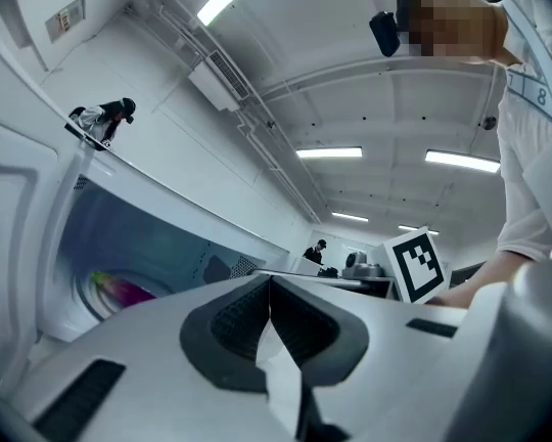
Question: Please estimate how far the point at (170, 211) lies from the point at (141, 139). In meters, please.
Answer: 2.682

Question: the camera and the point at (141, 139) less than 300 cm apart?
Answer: Yes

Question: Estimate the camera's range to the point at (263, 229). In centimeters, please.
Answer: 428.8

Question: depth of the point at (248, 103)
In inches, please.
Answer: 90.4

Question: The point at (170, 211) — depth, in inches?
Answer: 5.8

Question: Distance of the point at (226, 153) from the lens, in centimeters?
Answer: 286.0

